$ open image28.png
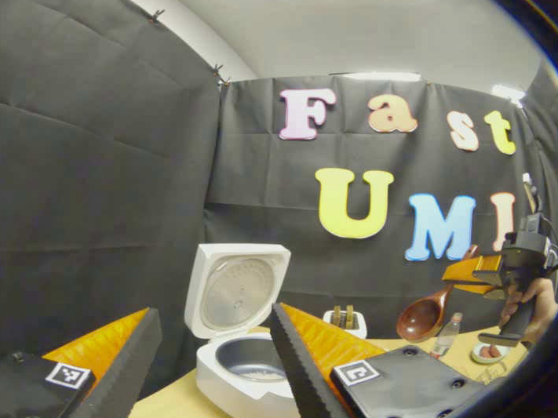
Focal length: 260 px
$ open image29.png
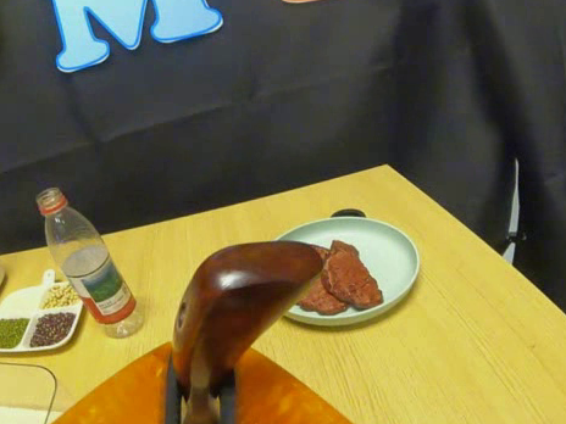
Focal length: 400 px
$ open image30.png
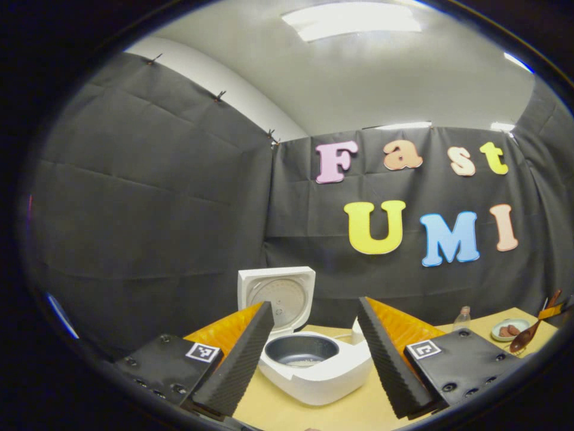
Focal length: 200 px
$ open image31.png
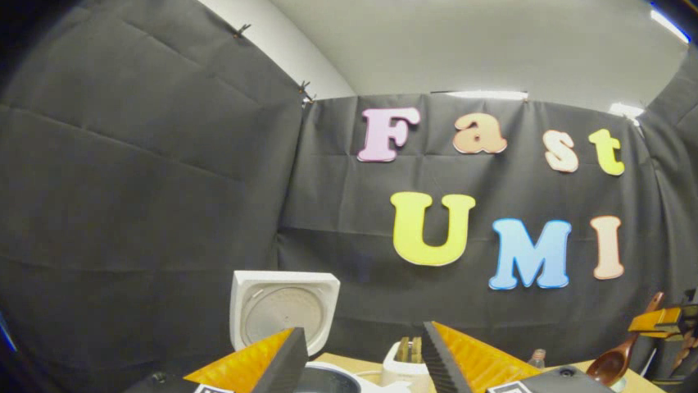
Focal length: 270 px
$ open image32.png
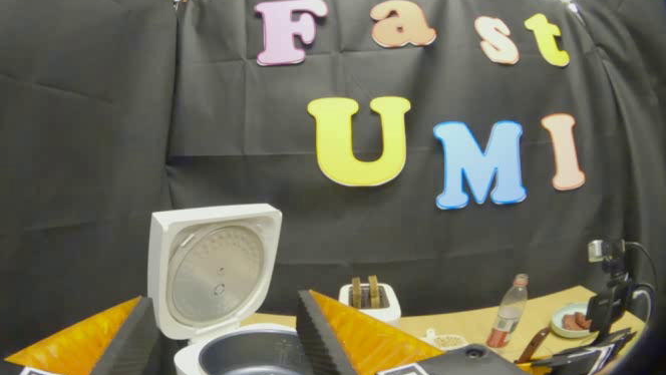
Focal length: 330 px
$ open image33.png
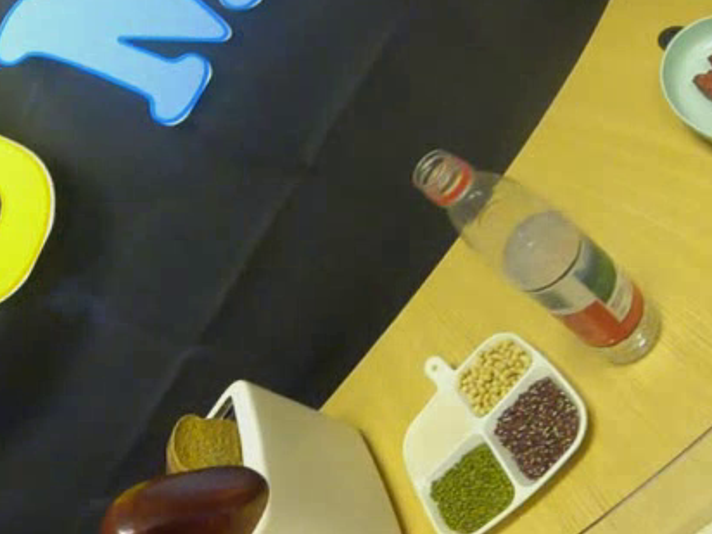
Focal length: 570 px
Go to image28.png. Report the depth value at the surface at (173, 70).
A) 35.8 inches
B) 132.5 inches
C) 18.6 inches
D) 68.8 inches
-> A) 35.8 inches
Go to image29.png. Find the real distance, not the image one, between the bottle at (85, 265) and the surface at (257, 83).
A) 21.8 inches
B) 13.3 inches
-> A) 21.8 inches
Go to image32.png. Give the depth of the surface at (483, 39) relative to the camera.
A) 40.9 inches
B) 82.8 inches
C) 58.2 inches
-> A) 40.9 inches
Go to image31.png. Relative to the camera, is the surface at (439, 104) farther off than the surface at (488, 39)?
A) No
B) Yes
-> A) No
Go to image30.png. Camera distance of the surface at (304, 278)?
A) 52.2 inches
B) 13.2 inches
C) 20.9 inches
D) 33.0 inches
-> C) 20.9 inches
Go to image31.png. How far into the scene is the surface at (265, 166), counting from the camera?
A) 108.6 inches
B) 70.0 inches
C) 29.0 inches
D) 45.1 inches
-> D) 45.1 inches
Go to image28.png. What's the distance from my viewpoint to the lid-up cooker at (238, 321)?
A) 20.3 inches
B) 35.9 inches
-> A) 20.3 inches
